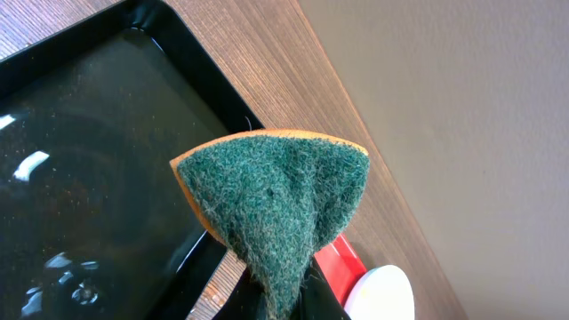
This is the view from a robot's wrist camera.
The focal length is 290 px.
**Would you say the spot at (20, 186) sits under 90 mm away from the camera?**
No

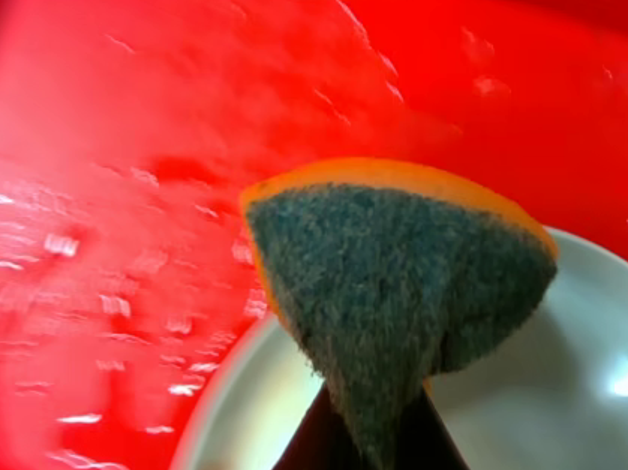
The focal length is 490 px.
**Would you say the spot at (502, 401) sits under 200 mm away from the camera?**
Yes

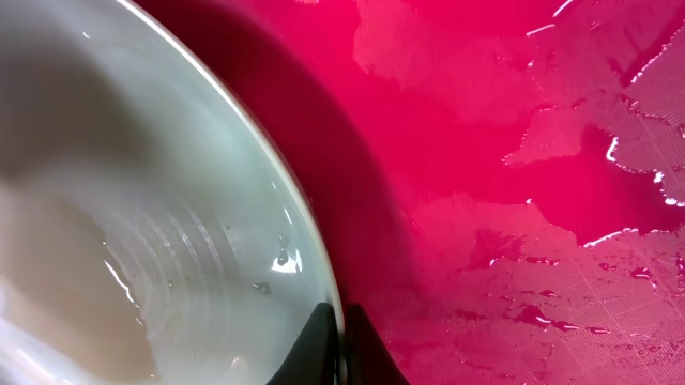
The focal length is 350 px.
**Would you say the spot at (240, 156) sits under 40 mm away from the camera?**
No

